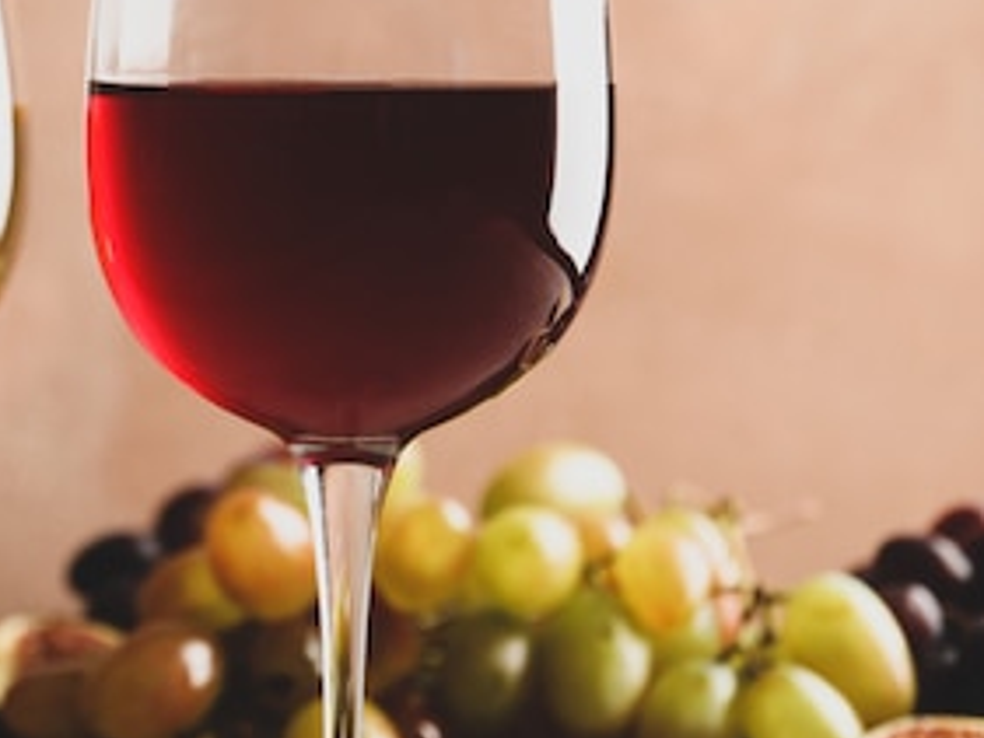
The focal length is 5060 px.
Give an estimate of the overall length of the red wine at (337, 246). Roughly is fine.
About 73 mm.
